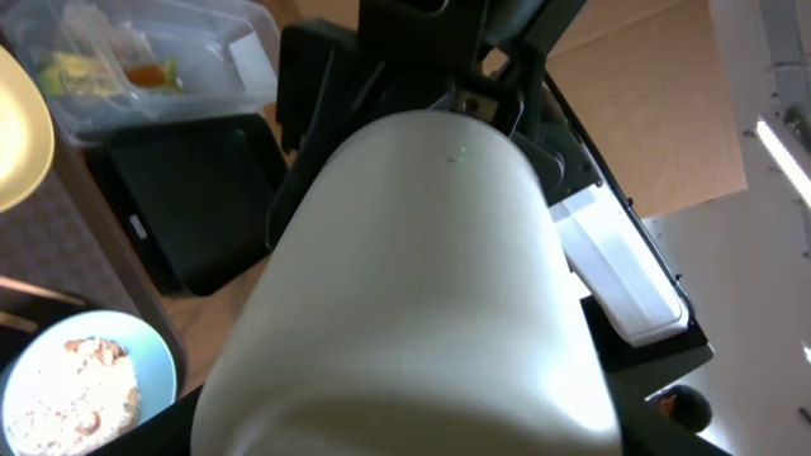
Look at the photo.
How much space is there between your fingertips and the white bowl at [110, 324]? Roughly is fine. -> 14 in in a straight line.
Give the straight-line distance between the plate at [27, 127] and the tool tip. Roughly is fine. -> It's 17 in.
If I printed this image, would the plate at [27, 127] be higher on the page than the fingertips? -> Yes.
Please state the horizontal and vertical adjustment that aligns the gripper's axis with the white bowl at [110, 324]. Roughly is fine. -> It's 10 in left and 6 in down in the gripper's frame.
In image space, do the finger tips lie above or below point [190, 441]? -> The finger tips appear above point [190, 441] in the picture.
